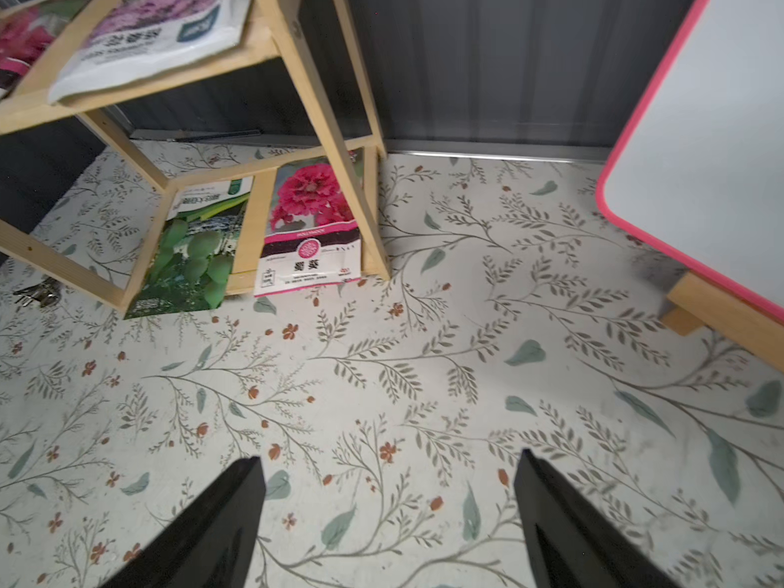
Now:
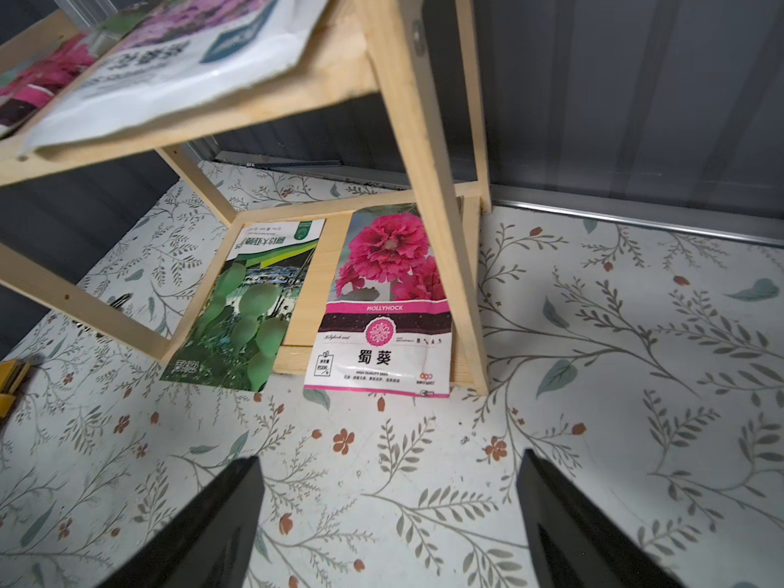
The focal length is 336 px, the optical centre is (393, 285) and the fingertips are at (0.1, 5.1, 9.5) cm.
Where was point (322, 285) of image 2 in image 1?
[258, 225]
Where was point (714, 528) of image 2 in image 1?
[516, 319]
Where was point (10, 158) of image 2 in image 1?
[40, 105]
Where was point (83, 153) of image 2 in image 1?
[96, 100]
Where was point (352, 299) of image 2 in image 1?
[284, 231]
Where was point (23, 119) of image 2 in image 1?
[13, 83]
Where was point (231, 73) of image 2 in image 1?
[202, 47]
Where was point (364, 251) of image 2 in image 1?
[290, 195]
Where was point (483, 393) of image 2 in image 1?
[386, 279]
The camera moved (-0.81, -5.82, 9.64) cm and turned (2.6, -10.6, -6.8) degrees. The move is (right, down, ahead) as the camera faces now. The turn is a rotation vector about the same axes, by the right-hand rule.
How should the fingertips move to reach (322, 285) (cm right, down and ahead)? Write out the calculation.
In image 1: (258, 225)
Lens distortion: small, but non-square pixels can throw off triangulation
Depth ≈ 31.3 cm
Right of the camera = (x - centre x) × depth / focal length = (322 - 393) × 31.3 / 336 = -6.6 cm
Down from the camera = (y - centre y) × depth / focal length = (285 - 285) × 31.3 / 336 = 0.0 cm
From the fingertips = (right, down, depth) - fingertips = (-6.6, 0.0, 31.3) - (0.1, 5.1, 9.5) = (-6.7, -5.1, 21.8) cm
Between the fingers? no
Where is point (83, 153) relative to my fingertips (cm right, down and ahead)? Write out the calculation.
In image 1: (96, 100)
Lens distortion: small
Without the rotation = (96, 100) rotated by (-2.6, 10.6, 6.8) degrees = (216, 115)
Parallax in x = 216 - 83 = 133 px
Pixels from centre = 216 - 393 = -177 px
Depth = (focal length × move right - pixels from centre × move ahead) / parallax = (336 × (-0.81) - (-177) × 9.64) / 133 = (-272.16 - (-1706.28)) / 133 = 1434.12 / 133 = 10.8 cm
Right of the camera ≈ -10.0 cm
Down from the camera ≈ -4.0 cm
From the fingertips = (right, down, depth) - fingertips = (-10.0, -4.0, 10.8) - (0.1, 5.1, 9.5) = (-10.1, -9.1, 1.3) cm
Between the fingers? no
